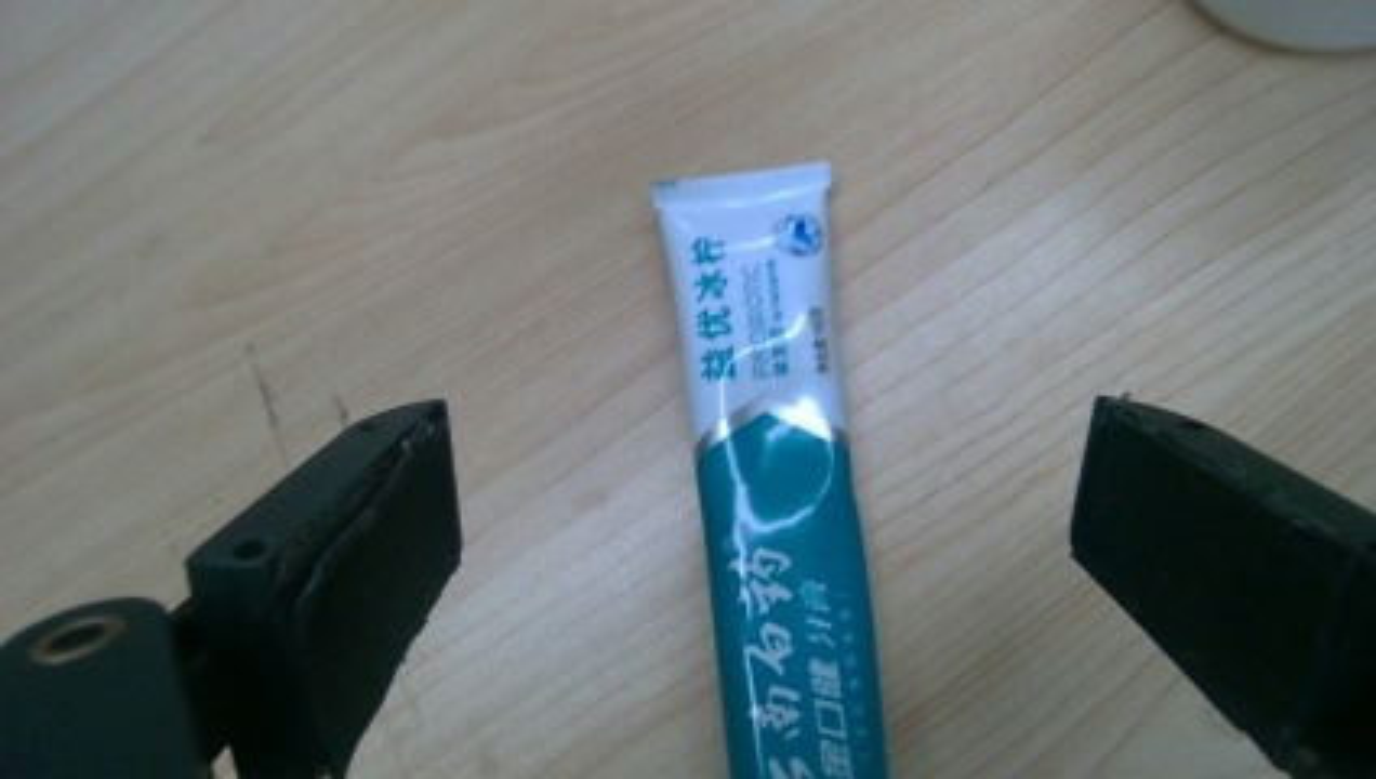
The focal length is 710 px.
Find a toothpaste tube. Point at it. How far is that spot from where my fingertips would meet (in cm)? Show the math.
Where the fingertips would meet: pixel (748, 436), depth ≈ 11.4 cm
Toothpaste tube: pixel (741, 219), depth ≈ 17.6 cm
Ahead = object depth − fingertip depth = 17.6 − 11.4 = 6.2 cm
Right of the fingertips ≈ 0.4 cm
Down from the fingertips ≈ -5.0 cm
Total distance = √(ahead² + right² + down²) = √(6.2² + 0.4² + (-5.0)²) = 8.0 cm
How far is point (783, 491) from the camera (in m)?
0.15
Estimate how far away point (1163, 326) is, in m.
0.16
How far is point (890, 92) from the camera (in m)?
0.19
